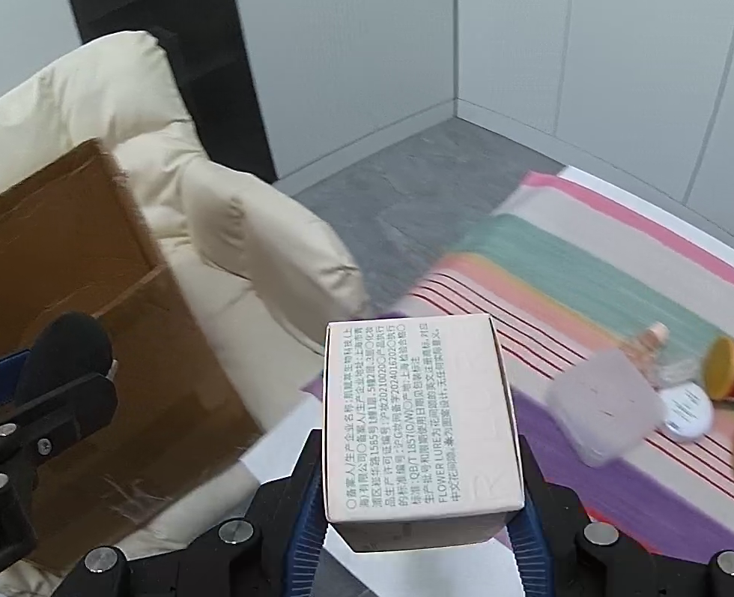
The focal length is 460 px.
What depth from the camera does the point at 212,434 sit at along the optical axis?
36.0cm

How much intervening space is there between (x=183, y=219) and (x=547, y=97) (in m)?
1.16

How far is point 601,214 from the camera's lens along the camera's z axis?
49.9 cm

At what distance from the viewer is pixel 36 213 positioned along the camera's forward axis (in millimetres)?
415

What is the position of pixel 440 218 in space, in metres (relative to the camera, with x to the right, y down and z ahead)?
(0.196, -0.219, 1.236)

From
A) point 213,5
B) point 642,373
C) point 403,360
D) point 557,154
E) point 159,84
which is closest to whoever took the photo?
point 403,360

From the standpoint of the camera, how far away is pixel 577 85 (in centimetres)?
114.6

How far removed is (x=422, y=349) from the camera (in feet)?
0.35

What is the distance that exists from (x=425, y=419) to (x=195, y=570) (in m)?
0.06

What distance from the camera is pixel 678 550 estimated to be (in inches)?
9.69

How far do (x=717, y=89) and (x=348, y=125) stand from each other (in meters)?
1.06

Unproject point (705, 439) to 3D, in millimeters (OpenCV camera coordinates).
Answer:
(283, 116, 299)

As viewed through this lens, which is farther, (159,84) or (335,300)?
(159,84)

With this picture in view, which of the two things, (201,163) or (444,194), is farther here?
(444,194)

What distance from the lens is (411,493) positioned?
87 millimetres

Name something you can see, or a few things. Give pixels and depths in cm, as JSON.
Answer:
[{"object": "small pink bottle", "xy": [651, 341], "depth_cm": 35.5}, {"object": "pale printed carton", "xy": [419, 424], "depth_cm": 9.6}, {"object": "striped cloth", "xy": [636, 274], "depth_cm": 43.0}, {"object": "yellow lid", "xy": [721, 367], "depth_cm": 30.3}, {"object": "ball", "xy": [67, 349], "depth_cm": 14.6}, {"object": "white round lid", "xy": [688, 412], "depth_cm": 30.3}]

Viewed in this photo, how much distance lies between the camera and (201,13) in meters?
0.88

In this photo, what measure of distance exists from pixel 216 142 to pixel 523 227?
906 mm
